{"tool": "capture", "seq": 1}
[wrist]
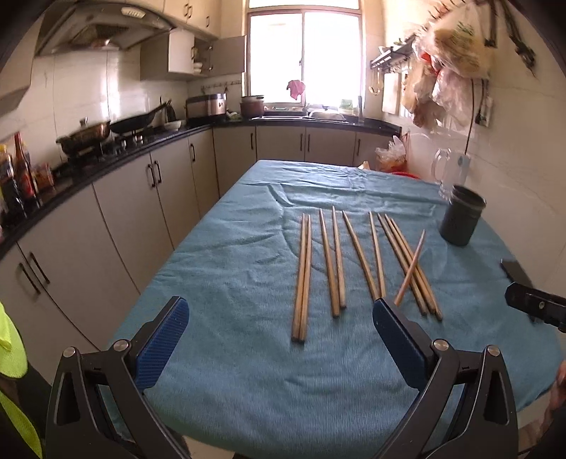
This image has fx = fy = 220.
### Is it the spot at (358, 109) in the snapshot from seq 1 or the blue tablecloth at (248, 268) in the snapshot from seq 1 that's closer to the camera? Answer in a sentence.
Between the spot at (358, 109) in the snapshot from seq 1 and the blue tablecloth at (248, 268) in the snapshot from seq 1, the lens is nearest to the blue tablecloth at (248, 268) in the snapshot from seq 1.

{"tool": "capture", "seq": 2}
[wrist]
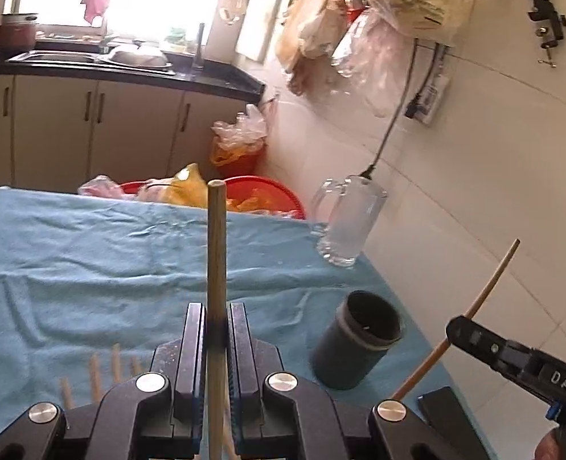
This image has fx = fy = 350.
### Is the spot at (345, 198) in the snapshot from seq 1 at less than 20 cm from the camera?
No

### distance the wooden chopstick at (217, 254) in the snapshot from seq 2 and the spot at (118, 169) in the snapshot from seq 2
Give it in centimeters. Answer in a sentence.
Taking depth into account, the wooden chopstick at (217, 254) in the snapshot from seq 2 and the spot at (118, 169) in the snapshot from seq 2 are 149.5 cm apart.

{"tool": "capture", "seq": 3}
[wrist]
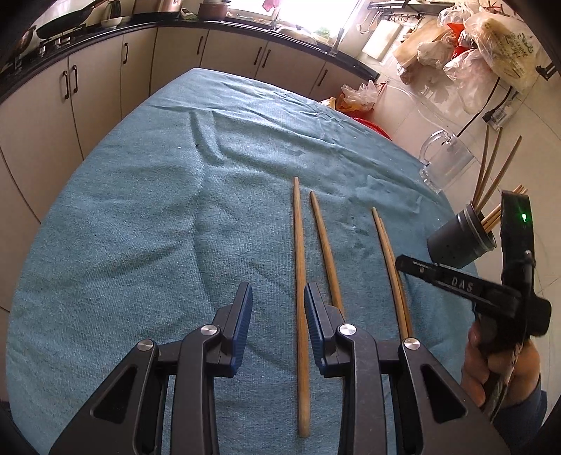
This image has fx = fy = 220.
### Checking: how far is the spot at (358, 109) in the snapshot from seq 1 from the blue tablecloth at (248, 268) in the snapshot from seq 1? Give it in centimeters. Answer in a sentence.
The 3D distance between the spot at (358, 109) in the snapshot from seq 1 and the blue tablecloth at (248, 268) in the snapshot from seq 1 comes to 201.1 cm.

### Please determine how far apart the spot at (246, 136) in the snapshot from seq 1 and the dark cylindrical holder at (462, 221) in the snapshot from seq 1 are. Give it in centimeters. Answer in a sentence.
A straight line from the spot at (246, 136) in the snapshot from seq 1 to the dark cylindrical holder at (462, 221) in the snapshot from seq 1 would be 152.5 cm long.

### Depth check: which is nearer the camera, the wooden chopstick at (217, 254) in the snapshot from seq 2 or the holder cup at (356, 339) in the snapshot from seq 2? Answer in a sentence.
Comparing the wooden chopstick at (217, 254) in the snapshot from seq 2 with the holder cup at (356, 339) in the snapshot from seq 2, the nearer to the camera is the wooden chopstick.

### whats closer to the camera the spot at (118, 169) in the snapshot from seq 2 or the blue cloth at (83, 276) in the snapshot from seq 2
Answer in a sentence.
Of the spot at (118, 169) in the snapshot from seq 2 and the blue cloth at (83, 276) in the snapshot from seq 2, the camera is closer to the blue cloth at (83, 276) in the snapshot from seq 2.

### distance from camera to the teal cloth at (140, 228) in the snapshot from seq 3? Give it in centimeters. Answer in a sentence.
Along the camera's viewing axis, the teal cloth at (140, 228) in the snapshot from seq 3 is 13.9 cm out.

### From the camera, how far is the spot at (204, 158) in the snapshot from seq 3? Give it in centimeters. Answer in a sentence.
Relative to the camera, the spot at (204, 158) in the snapshot from seq 3 sits at a depth of 20.0 cm.

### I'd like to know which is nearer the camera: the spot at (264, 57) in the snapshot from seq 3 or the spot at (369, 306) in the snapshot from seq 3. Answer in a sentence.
Of the spot at (264, 57) in the snapshot from seq 3 and the spot at (369, 306) in the snapshot from seq 3, the one in front from the camera's view is the spot at (369, 306) in the snapshot from seq 3.

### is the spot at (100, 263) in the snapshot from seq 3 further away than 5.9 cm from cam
Yes

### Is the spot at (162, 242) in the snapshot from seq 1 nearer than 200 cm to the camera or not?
Yes

